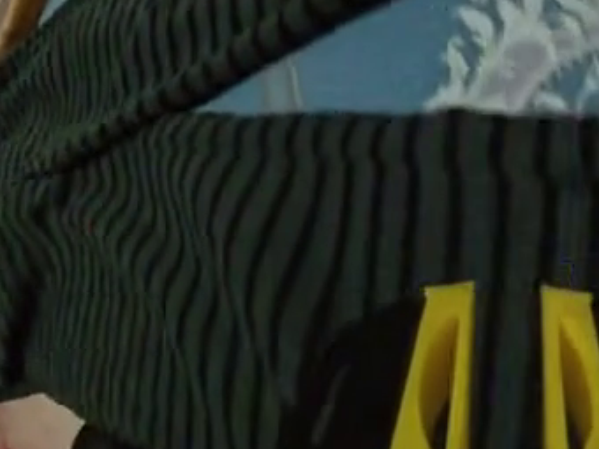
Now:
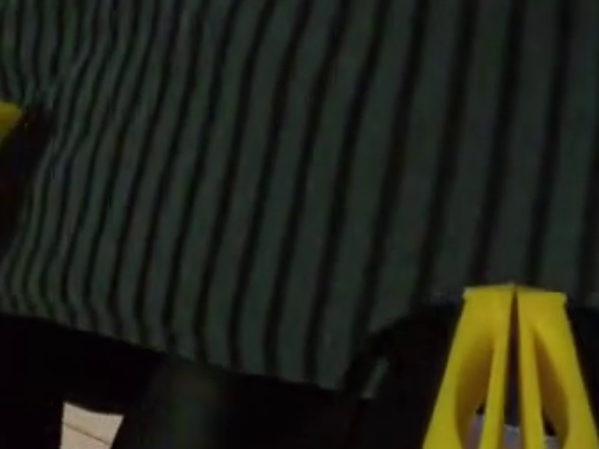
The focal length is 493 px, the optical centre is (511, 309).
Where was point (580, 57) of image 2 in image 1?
[596, 208]
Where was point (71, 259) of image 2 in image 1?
[164, 424]
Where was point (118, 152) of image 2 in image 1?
[187, 330]
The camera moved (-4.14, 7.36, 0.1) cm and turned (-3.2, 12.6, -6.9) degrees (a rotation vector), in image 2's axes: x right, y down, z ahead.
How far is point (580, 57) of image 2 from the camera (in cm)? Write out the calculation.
Same point in image 1: (596, 208)
Lens distortion: too large to triangulate
Depth by eye ≈ 24.6 cm
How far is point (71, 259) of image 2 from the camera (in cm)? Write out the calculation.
Same point in image 1: (164, 424)
Lens distortion: too large to triangulate
Depth by eye ≈ 27.0 cm
